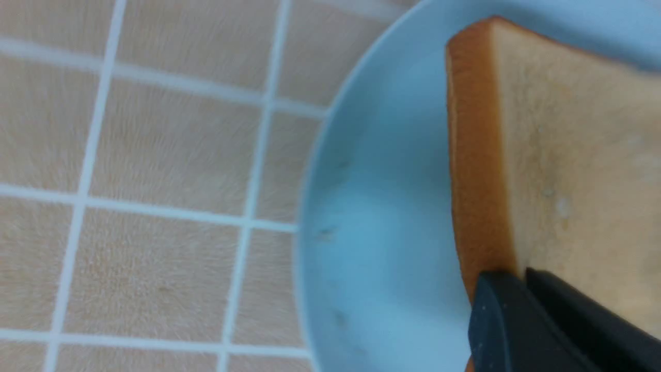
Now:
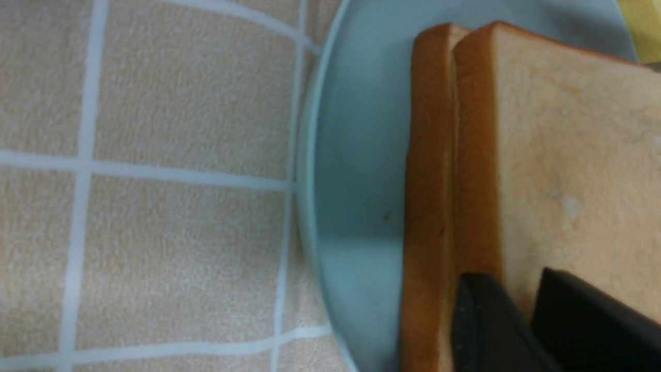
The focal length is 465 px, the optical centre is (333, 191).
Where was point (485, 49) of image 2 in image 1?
moved
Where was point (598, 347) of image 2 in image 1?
on the gripper
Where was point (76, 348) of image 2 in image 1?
out of view
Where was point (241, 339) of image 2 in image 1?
out of view
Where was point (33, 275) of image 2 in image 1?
out of view
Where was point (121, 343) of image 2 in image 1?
out of view
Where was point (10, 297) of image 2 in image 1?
out of view
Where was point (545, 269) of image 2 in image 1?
on the gripper
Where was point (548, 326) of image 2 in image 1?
on the gripper
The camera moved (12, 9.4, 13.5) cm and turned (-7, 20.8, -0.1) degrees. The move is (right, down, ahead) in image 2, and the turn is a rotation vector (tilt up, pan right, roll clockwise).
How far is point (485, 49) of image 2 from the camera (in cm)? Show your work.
Same point in image 1: it moved, so can't triangulate
Depth by eye ≈ 13.1 cm
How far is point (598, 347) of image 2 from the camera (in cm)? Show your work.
Same point in image 1: it moves with the camera, so can't triangulate
Depth by eye ≈ 9.1 cm
